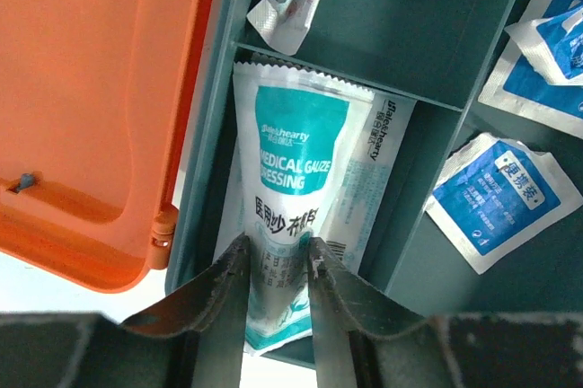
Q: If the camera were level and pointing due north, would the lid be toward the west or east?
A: west
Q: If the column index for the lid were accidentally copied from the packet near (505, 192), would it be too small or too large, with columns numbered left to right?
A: too large
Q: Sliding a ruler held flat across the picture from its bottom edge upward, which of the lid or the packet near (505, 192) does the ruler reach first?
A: the packet
